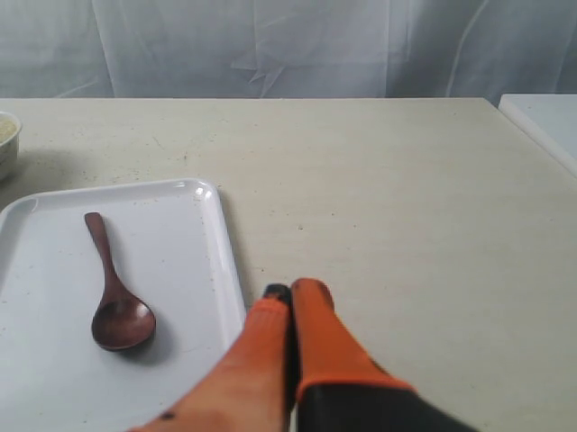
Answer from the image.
I'm trying to figure out if pixel (x=25, y=168) or pixel (x=214, y=40) is closer to the camera. Which? pixel (x=25, y=168)
Which is closer to where the photo was taken from, pixel (x=59, y=109) or pixel (x=85, y=353)? pixel (x=85, y=353)
what is distance of pixel (x=487, y=380) to the camera
Roughly is fine. about 30 cm
So how far away from us is pixel (x=36, y=202) in this picture? Roughly is fine. about 41 cm
